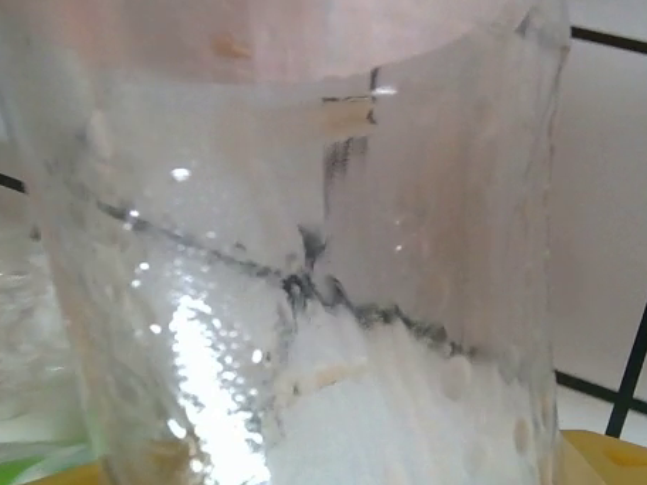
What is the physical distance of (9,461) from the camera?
0.474 ft

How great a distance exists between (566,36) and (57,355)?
0.191m

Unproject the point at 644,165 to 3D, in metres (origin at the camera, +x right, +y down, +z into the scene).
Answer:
(0.093, -0.022, 0.154)

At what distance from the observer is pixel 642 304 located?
15.0 centimetres

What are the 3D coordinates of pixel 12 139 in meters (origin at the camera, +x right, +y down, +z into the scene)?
(-0.114, -0.038, 0.216)

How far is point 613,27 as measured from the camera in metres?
0.162

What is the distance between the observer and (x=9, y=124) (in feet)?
0.713

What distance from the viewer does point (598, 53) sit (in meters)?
0.162

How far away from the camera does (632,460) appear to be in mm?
73

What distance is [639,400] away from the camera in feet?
0.481

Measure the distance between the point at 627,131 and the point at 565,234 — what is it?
3.5 cm

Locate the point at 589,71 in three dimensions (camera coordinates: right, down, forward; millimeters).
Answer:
(80, -51, 162)

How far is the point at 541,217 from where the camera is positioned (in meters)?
0.160

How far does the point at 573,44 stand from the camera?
16.4 centimetres

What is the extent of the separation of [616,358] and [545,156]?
2.42 inches
